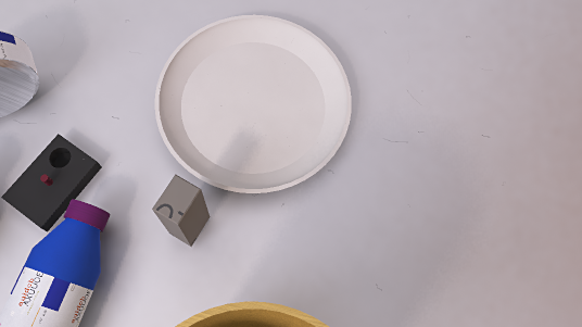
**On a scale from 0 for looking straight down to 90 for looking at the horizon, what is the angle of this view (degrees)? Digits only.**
19

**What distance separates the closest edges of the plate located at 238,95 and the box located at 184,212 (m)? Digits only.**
0.02

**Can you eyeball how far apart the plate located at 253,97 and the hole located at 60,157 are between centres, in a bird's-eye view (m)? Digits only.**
0.16

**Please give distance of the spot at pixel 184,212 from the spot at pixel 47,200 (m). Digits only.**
0.13

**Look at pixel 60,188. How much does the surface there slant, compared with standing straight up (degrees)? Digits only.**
90

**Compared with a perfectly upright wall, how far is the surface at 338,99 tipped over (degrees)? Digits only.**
52

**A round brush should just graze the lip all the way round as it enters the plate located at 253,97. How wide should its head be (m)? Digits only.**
0.15

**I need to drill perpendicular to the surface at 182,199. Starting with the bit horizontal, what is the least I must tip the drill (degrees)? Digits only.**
90

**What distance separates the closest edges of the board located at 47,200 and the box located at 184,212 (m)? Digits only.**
0.08

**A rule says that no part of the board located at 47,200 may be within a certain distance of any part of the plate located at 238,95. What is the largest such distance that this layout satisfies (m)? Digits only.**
0.05

